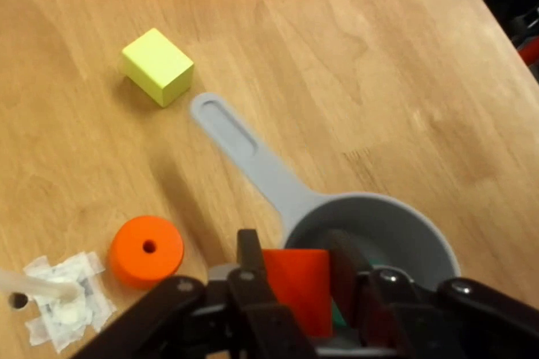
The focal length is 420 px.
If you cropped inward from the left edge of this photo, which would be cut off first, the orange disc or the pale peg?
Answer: The pale peg.
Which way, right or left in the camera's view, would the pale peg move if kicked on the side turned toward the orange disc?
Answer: Left.
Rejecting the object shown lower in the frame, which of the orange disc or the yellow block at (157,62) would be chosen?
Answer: The yellow block.
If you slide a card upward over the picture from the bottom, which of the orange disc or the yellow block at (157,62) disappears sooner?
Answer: The orange disc.
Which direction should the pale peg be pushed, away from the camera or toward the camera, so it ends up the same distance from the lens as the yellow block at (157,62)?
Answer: Away from the camera.
